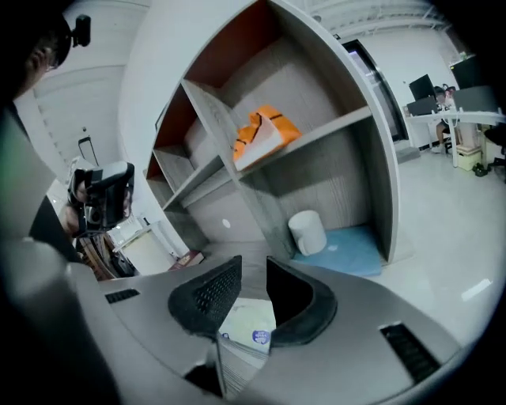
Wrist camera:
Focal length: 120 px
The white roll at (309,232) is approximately 79 millimetres in width.
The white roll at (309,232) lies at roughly 258 millimetres from the camera.
